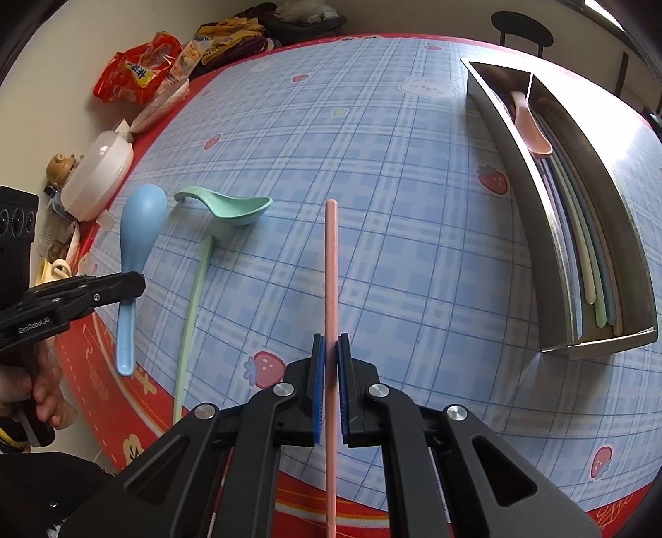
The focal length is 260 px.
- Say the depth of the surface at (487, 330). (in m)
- Looks like 0.123 m.
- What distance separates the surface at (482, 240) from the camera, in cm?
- Roughly 14.2 cm from the viewpoint.
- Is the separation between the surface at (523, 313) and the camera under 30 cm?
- Yes.
